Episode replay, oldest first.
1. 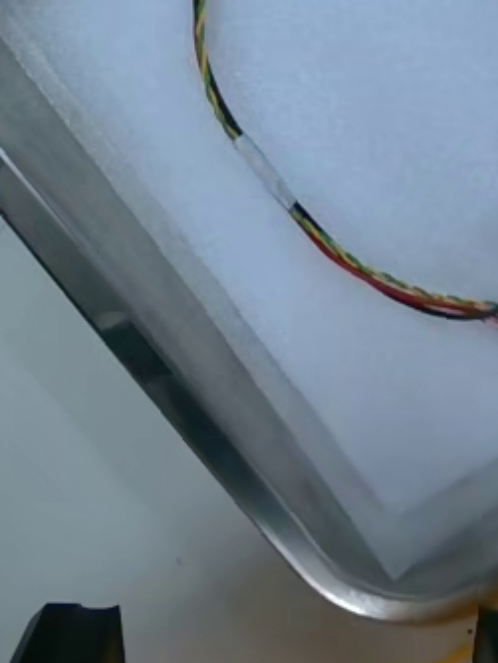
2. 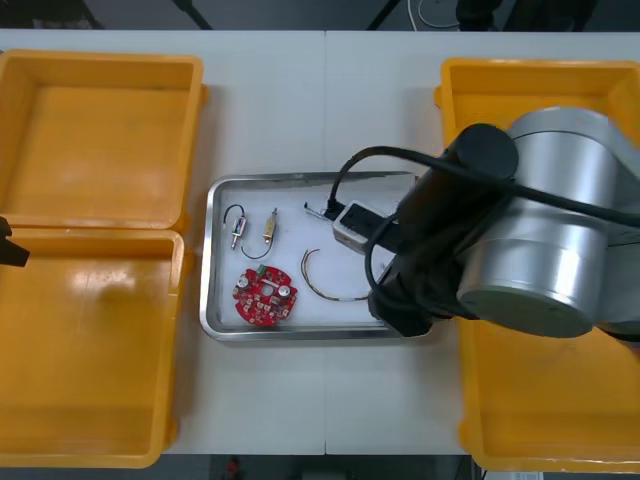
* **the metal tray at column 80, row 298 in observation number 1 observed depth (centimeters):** 21
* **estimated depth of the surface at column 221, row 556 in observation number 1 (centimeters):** 27
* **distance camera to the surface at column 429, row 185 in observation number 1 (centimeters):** 21
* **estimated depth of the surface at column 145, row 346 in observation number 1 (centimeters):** 21
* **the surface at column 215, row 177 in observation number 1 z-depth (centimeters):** 22
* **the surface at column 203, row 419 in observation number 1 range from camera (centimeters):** 22
